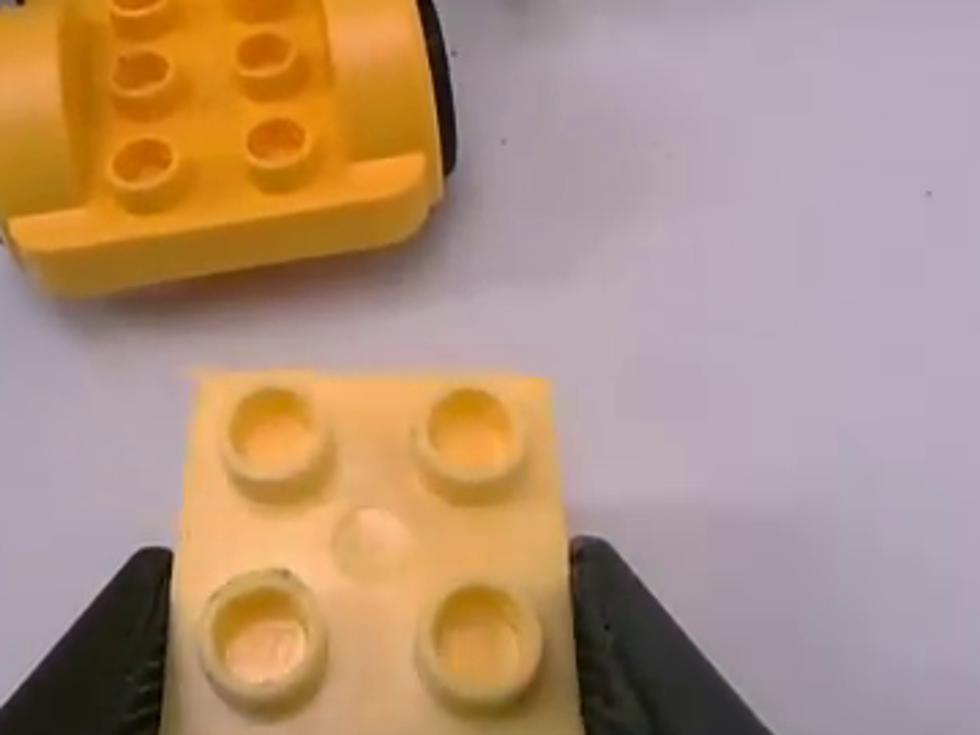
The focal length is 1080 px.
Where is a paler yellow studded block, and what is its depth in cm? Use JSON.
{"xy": [372, 651], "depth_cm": 8.0}
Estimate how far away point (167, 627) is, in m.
0.081
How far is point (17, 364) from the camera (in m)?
0.138
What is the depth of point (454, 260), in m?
0.143
